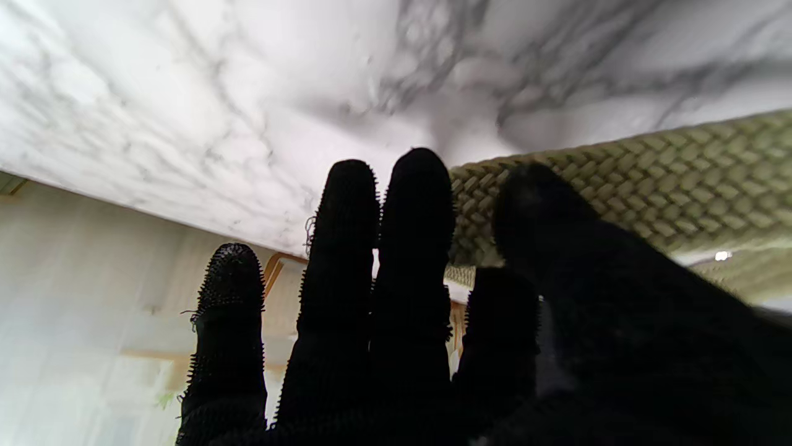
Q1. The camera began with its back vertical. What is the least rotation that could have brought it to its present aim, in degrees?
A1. Approx. 17°.

